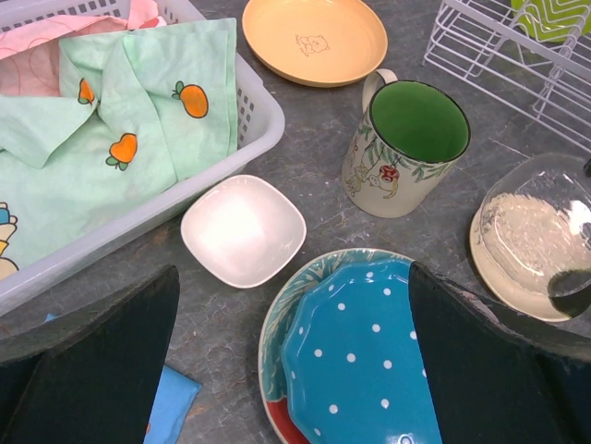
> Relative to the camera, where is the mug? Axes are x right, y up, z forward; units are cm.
(12.8, 9.4, 44.3)
